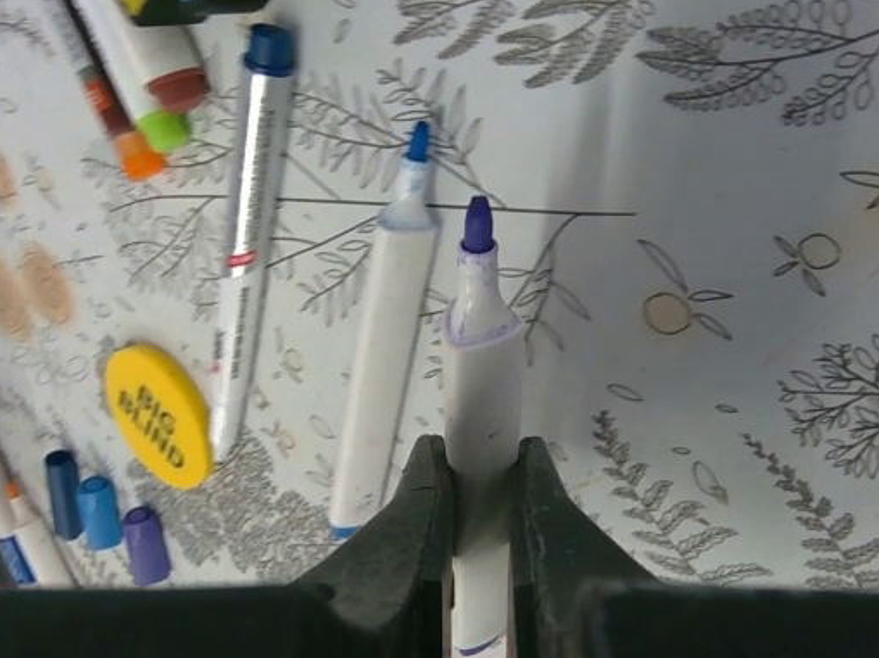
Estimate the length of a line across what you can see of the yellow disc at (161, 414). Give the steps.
Actual size ≈ 4.8 cm
Opposite edges: (123, 350), (201, 480)
Size in pixels = sqrt((201 - 123)^2 + (480 - 350)^2) = 152 px
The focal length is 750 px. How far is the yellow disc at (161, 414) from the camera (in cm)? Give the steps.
Distance from the camera = focal length * actual size / size in pixels = 750 * 4.8 / 152 = 23.7 cm
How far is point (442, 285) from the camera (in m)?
0.158
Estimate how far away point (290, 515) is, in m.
0.227
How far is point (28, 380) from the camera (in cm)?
29.8
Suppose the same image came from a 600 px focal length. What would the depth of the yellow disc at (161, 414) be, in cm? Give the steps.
Distance from the camera = focal length * actual size / size in pixels = 600 * 4.8 / 152 = 18.9 cm
